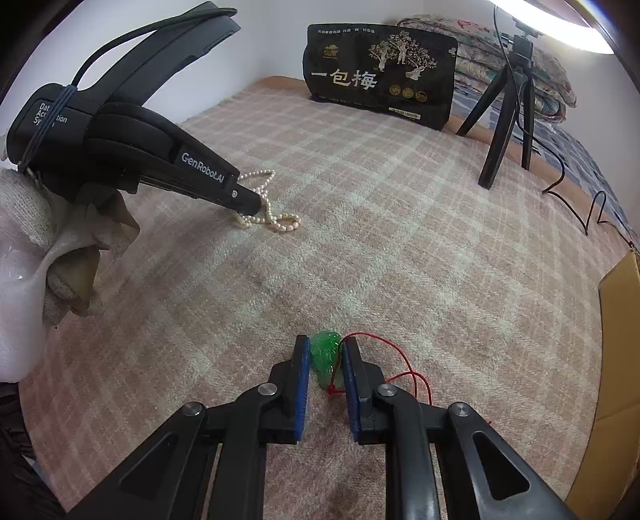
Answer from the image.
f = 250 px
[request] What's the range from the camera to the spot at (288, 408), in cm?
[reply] 7.2 cm
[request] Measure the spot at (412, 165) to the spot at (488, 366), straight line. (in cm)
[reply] 19.1 cm
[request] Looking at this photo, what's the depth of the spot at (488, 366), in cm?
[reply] 11.0 cm
